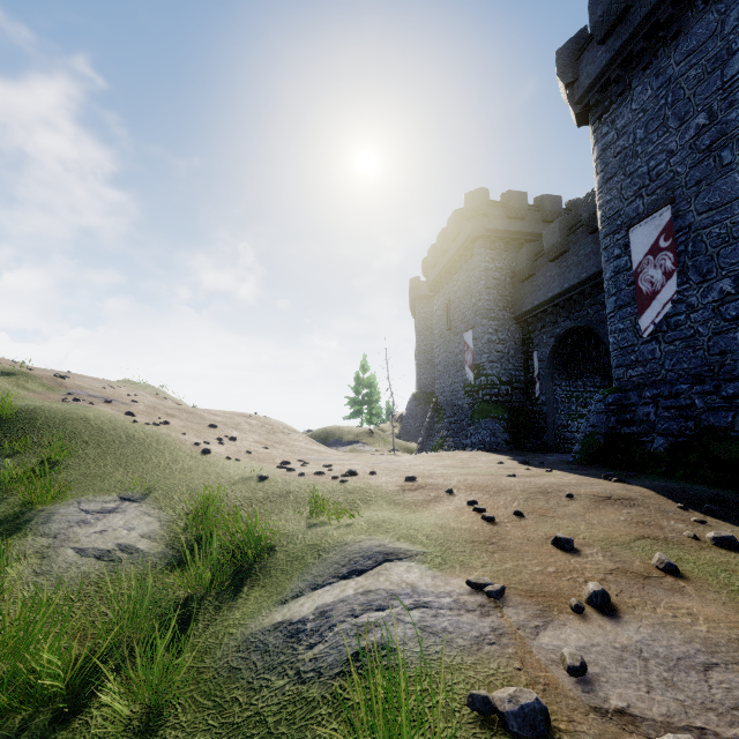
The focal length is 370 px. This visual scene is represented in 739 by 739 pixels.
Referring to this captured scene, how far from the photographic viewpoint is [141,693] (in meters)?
3.51

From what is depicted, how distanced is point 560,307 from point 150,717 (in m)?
21.8

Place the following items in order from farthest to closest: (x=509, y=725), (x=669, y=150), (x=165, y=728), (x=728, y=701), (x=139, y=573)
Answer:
(x=669, y=150)
(x=139, y=573)
(x=165, y=728)
(x=728, y=701)
(x=509, y=725)

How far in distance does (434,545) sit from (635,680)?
8.21 ft

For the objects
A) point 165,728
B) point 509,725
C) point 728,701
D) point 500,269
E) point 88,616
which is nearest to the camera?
point 509,725

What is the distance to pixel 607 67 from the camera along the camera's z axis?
44.4ft

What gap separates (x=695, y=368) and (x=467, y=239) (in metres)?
18.1

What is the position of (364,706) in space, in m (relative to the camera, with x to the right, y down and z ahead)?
(-0.03, 2.06, 2.27)

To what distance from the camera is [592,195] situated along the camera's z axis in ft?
55.7

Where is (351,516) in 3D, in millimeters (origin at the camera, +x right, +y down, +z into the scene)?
(-327, 2693, 6758)

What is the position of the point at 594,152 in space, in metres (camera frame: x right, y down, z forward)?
(8.93, -8.61, 14.69)

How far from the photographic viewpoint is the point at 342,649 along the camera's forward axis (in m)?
3.26

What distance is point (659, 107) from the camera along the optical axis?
1184 cm

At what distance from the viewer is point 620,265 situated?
13.2 metres

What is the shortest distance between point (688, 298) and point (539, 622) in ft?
37.5

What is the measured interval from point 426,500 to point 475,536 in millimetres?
2036

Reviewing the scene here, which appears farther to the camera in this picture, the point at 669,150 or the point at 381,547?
the point at 669,150

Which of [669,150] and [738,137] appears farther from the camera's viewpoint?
[669,150]

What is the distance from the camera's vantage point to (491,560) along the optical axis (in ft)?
15.2

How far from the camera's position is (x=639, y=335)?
1231 cm

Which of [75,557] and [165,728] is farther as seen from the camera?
[75,557]

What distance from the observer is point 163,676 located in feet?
11.5

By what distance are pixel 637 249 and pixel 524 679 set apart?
13903mm
